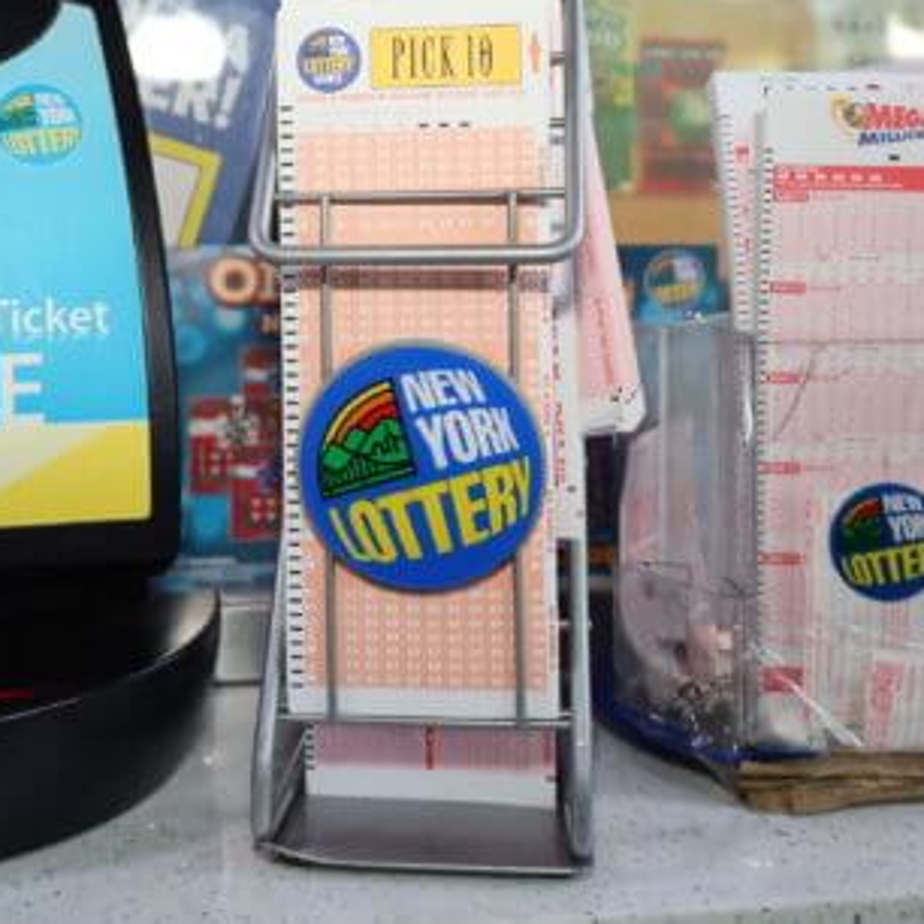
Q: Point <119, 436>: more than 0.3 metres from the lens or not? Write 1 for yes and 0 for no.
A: 1
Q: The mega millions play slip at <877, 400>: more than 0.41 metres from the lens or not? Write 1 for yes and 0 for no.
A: 1
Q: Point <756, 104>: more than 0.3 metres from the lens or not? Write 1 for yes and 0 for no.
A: 1
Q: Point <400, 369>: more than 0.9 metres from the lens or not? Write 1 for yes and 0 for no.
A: 0
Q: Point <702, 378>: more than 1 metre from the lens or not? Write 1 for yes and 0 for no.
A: 0
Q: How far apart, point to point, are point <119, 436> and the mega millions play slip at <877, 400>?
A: They're about 9.1 inches apart.
